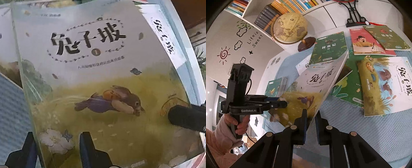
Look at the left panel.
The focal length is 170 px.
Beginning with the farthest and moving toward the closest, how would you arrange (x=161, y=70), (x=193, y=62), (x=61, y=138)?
(x=193, y=62) → (x=161, y=70) → (x=61, y=138)

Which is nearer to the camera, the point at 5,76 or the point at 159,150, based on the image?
the point at 159,150

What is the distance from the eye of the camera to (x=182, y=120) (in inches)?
5.84

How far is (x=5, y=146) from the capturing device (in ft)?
0.541

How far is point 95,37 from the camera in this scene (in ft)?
0.629

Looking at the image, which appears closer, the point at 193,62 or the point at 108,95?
the point at 108,95

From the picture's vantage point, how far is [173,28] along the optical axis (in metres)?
0.446

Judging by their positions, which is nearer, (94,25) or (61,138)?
(61,138)

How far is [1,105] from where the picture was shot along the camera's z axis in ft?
0.565

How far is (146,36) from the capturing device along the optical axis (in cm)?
19.4

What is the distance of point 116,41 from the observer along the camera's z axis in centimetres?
19.1

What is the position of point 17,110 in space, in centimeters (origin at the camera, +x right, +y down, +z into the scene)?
(-9.7, 3.1, 18.2)

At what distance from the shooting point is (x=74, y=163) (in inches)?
4.57

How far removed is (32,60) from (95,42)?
7.4cm

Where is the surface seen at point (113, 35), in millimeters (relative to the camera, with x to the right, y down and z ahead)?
(14, -55, 194)

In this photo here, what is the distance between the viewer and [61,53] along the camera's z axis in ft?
0.554

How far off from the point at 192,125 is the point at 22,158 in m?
0.141

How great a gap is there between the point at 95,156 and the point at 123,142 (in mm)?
61

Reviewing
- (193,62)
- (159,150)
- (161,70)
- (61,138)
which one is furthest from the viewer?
(193,62)

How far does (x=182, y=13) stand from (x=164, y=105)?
55.1cm

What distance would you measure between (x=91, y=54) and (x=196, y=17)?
0.548m

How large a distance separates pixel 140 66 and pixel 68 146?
0.357ft

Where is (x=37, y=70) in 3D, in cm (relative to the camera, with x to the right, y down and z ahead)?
(-5.7, -1.2, 14.5)
